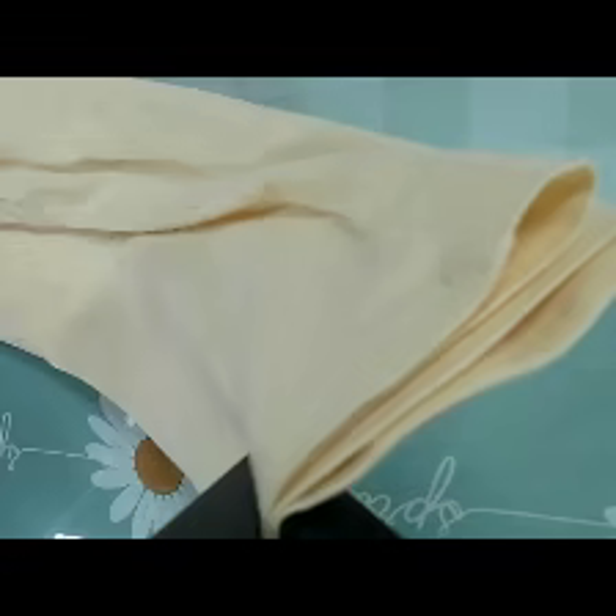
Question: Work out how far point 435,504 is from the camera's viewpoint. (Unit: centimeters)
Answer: About 34.0 cm

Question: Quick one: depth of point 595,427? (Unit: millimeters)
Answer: About 302 mm

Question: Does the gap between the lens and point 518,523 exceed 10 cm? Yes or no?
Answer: Yes

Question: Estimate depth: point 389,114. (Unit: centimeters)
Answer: About 31.5 cm

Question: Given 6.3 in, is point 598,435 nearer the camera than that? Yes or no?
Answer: No

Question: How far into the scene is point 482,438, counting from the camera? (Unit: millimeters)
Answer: About 324 mm

